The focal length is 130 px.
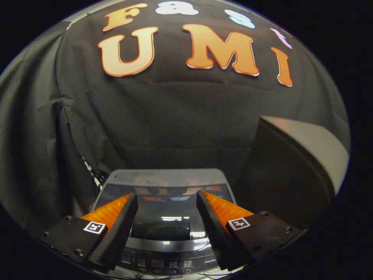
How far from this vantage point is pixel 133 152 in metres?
0.709

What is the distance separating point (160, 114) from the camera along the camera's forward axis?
0.595m

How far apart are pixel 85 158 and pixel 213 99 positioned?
84.2 centimetres

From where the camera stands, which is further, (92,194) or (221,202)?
(92,194)

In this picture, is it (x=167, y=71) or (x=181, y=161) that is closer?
(x=167, y=71)

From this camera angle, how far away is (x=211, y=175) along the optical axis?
0.346 m

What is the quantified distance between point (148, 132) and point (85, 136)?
0.407 metres

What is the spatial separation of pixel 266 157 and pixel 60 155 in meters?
0.923

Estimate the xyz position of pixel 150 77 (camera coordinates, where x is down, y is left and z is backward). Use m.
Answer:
(-0.334, 0.155, -0.493)

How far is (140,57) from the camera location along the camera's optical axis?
43.2 centimetres

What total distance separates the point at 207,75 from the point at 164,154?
21.24 inches

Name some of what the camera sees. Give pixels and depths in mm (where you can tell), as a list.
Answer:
- top-loading washing machine (167, 179): 338 mm
- patterned strip (92, 175): 677 mm
- control panel (162, 264)

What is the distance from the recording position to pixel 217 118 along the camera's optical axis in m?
0.613

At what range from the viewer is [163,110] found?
58.3 cm

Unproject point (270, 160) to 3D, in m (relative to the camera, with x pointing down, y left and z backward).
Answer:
(0.049, -0.192, -0.229)

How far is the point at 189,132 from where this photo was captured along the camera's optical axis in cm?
64.8

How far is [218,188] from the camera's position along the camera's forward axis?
0.991 ft

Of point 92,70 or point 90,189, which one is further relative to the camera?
point 90,189
